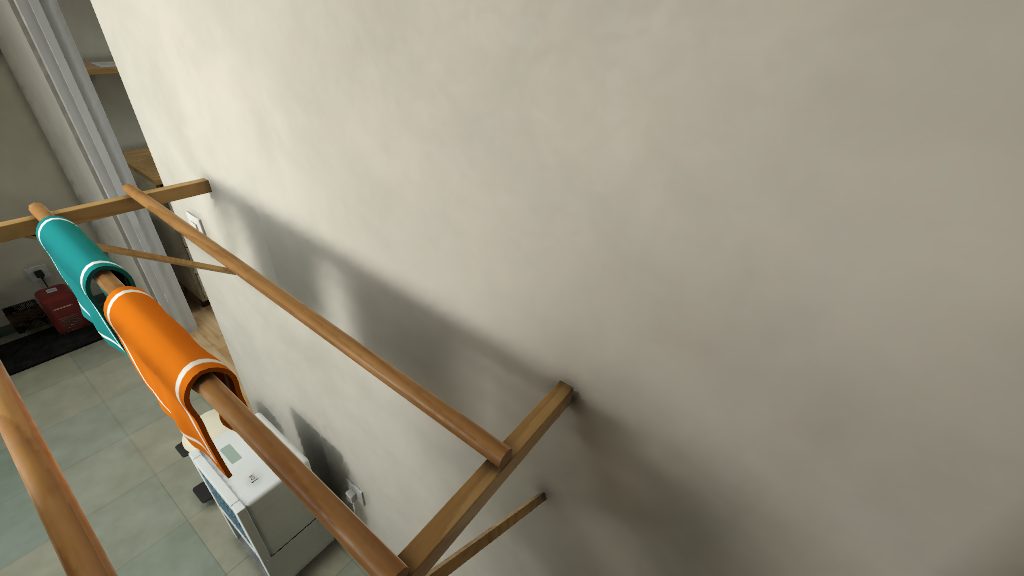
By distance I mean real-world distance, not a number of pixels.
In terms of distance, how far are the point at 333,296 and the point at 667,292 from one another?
0.756 metres

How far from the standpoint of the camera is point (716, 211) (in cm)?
39.8

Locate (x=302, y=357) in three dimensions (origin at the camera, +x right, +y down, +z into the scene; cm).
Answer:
(-61.3, 20.3, 125.7)

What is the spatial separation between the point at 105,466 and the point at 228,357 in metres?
0.688

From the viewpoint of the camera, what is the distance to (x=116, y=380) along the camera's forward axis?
2.185 m

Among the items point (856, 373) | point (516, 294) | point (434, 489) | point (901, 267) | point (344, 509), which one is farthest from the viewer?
point (434, 489)

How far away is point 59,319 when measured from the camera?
2335mm

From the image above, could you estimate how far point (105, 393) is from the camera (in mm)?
2114

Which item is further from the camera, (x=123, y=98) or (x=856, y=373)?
(x=123, y=98)

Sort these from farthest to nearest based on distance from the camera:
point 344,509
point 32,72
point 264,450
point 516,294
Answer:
point 32,72 → point 516,294 → point 264,450 → point 344,509

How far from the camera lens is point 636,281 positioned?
480 millimetres

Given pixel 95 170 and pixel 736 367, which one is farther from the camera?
pixel 95 170

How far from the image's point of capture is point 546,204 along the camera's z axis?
1.674ft

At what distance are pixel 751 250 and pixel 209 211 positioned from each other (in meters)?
1.365

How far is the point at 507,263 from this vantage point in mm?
590

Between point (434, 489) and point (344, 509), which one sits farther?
point (434, 489)

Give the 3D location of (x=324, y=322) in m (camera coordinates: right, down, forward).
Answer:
(-0.284, 0.052, 0.652)

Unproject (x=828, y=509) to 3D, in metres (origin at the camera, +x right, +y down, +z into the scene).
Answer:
(0.336, 0.235, 0.456)

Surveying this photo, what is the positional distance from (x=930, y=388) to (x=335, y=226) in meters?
0.858

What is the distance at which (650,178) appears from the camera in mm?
423

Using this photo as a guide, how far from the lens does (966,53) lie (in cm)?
27.0

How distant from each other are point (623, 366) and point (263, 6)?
0.773 metres

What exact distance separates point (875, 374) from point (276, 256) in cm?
114.2
